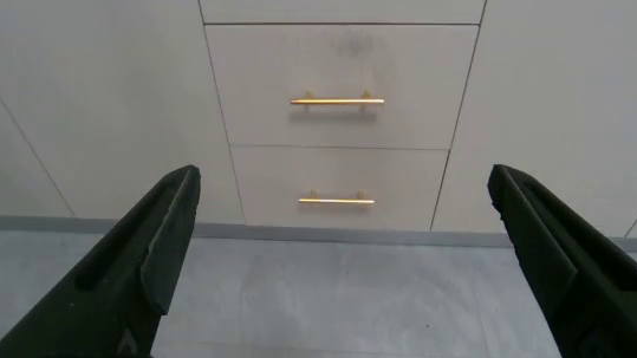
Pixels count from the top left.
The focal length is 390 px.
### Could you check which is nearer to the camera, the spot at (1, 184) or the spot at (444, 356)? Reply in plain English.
I'd say the spot at (444, 356).

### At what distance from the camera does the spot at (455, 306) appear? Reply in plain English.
80.0cm or so.

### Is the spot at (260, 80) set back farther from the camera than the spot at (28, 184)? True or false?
False.

